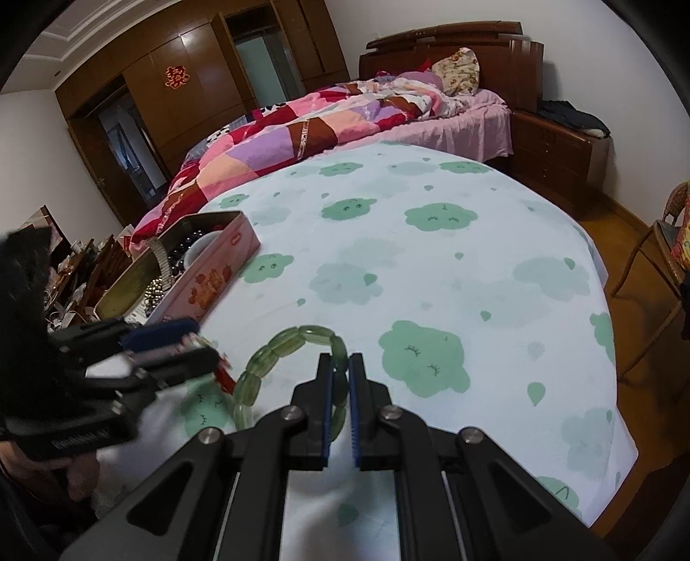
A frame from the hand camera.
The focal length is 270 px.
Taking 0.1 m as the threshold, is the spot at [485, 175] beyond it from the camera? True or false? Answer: True.
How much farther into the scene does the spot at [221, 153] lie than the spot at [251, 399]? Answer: 0.863 m.
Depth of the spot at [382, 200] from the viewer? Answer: 0.282 m.
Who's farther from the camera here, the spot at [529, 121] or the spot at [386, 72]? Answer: The spot at [386, 72].
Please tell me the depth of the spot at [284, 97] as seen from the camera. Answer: 3.092 m.
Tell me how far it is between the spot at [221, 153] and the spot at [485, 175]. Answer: 1.109 m.
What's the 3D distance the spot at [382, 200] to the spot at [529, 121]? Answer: 1.383 m.
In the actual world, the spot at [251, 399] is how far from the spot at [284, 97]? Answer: 4.289 m.
